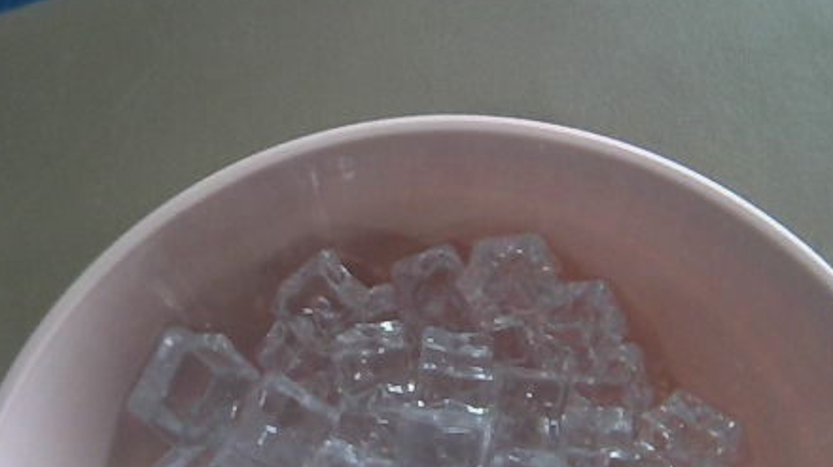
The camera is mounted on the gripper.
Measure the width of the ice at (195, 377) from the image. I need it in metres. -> 0.026
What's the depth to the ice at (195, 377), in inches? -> 8.9
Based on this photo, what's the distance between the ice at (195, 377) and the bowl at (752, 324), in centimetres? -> 13.3
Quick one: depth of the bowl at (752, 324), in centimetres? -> 19.1
